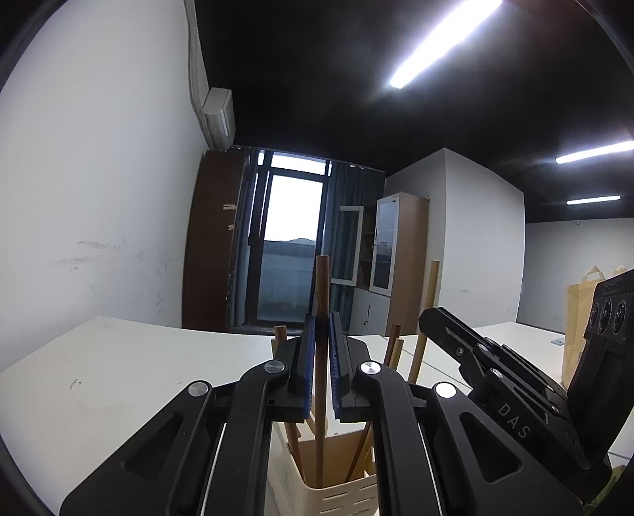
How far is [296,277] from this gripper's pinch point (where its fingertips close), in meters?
3.264

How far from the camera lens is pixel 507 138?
177.6 cm

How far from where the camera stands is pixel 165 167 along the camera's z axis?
1.233m

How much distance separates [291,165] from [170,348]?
3.143 m

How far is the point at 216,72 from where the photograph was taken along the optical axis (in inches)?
56.11

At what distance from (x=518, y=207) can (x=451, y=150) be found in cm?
127.9

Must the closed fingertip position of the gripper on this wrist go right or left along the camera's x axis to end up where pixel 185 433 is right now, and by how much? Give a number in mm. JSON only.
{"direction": "left", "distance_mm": 37}

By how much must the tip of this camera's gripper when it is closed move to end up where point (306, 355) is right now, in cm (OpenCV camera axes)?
(-0.5, -0.1, -4.5)

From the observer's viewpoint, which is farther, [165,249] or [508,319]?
[508,319]

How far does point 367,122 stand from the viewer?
228.9 centimetres

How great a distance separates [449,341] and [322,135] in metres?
3.029

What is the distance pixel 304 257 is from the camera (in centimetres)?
338.1

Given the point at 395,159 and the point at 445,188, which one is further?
the point at 395,159

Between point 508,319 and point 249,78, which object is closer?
point 249,78

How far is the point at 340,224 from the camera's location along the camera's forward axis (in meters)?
3.266

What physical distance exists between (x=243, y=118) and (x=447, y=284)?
2827 millimetres

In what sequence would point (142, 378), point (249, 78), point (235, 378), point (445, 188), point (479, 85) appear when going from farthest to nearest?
1. point (445, 188)
2. point (249, 78)
3. point (479, 85)
4. point (235, 378)
5. point (142, 378)

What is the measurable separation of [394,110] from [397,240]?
4.311 feet

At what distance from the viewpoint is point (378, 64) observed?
1.408 m

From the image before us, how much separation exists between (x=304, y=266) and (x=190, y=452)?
131.94 inches

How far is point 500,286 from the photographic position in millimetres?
2355

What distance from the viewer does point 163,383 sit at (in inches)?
15.60

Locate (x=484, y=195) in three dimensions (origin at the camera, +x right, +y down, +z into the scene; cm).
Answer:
(188.3, -77.0, 226.2)

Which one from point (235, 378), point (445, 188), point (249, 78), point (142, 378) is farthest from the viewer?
point (445, 188)

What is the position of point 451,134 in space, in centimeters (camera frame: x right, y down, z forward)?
(141.3, -139.4, 210.1)

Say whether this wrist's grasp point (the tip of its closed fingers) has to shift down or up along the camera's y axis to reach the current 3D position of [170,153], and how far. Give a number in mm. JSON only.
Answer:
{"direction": "up", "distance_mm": 753}

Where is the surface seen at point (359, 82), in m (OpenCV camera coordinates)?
(0.333, -1.566, 1.673)
